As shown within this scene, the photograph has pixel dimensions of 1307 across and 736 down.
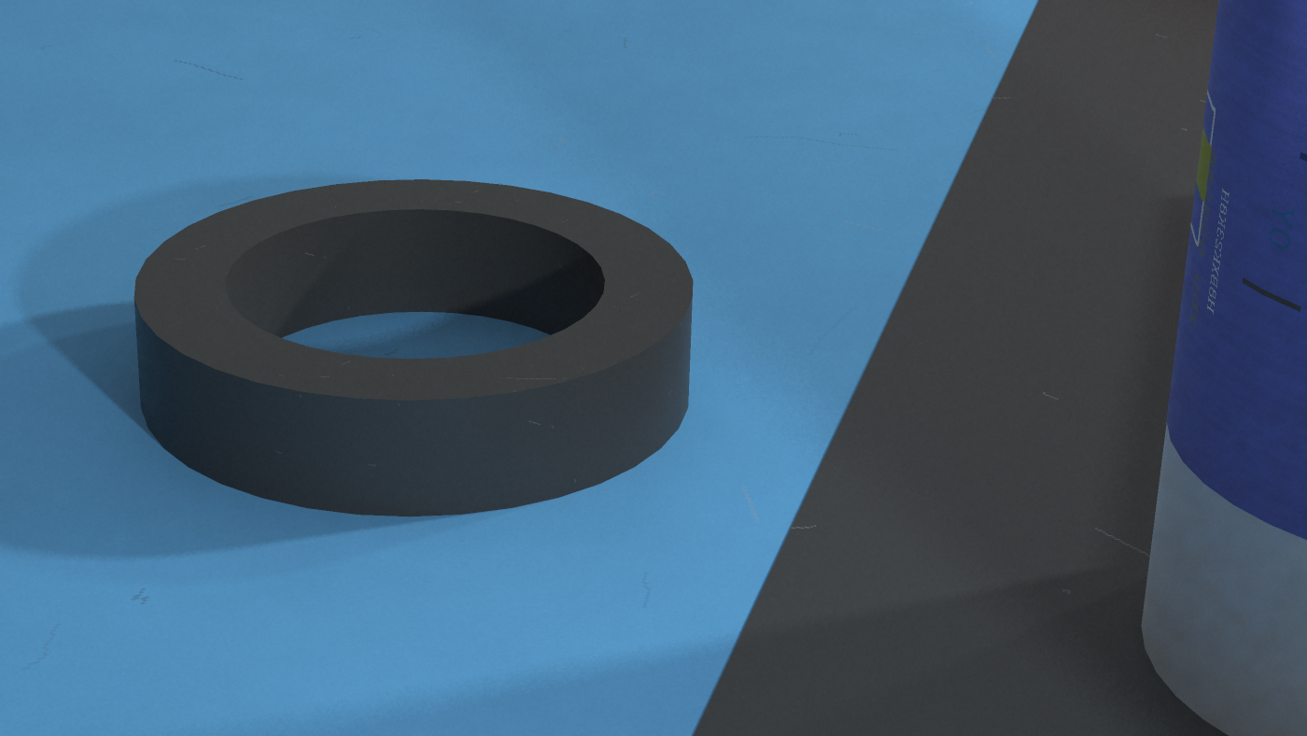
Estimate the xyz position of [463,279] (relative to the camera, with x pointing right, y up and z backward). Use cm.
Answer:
(-4.1, 1.9, -56.4)

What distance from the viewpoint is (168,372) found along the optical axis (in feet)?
1.624

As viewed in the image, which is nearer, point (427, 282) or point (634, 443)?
point (634, 443)

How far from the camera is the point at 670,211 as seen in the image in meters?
0.626

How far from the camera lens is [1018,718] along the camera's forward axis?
42.6 cm

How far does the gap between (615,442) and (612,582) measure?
4.1 cm

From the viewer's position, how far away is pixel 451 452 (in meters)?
0.478

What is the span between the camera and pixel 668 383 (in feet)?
1.668

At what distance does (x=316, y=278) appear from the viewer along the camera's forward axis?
21.85 inches

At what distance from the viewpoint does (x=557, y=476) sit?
1.605 feet

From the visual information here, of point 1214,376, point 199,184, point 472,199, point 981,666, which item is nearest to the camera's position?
point 1214,376

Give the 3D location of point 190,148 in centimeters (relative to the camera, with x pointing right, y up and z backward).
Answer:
(-11.7, 5.5, -65.5)

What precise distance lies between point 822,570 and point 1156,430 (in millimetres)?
93

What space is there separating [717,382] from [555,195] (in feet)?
0.197

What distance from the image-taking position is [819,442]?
51.6 cm

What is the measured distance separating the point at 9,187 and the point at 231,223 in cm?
10.5

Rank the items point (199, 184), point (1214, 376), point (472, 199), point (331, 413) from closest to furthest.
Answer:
point (1214, 376) < point (331, 413) < point (472, 199) < point (199, 184)

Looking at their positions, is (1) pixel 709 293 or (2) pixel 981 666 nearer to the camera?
(2) pixel 981 666

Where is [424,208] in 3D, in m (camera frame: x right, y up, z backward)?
(-0.049, 0.034, -0.558)

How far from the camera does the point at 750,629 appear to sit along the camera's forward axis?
1.473 feet

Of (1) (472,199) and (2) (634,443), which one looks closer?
(2) (634,443)

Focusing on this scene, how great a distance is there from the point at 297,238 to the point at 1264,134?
231 millimetres
